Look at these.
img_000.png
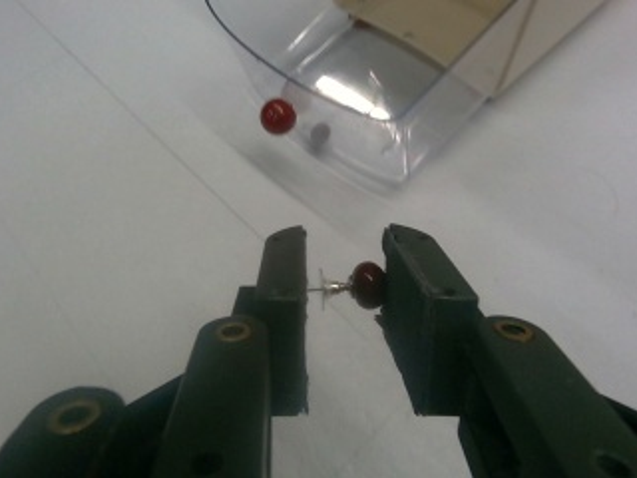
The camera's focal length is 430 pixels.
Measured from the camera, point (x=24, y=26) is 30.4 cm away.
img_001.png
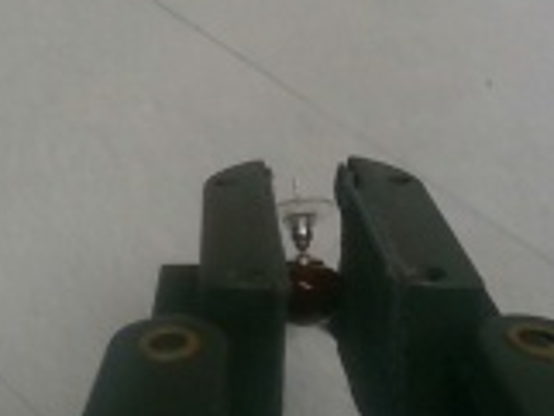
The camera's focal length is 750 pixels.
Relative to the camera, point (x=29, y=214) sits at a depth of 17.0 cm.
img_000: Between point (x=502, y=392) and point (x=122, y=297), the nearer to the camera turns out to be point (x=502, y=392).
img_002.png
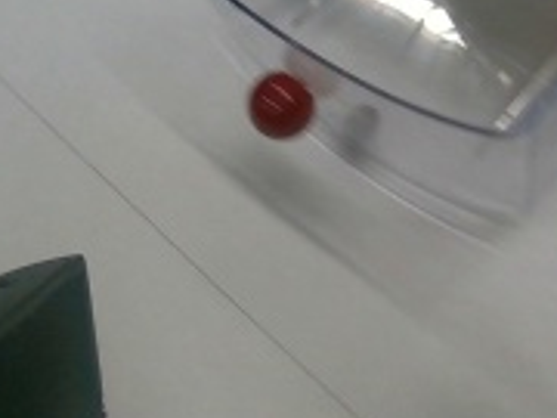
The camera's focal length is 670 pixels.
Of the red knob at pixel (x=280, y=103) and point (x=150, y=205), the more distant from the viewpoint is point (x=150, y=205).
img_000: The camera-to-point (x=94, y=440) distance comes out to 5.3 cm.
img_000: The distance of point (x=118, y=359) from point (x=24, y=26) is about 26.8 cm.
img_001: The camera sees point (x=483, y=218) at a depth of 16.7 cm.
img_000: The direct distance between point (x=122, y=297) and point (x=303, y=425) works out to 10.2 cm.
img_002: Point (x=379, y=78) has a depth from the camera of 20.8 cm.
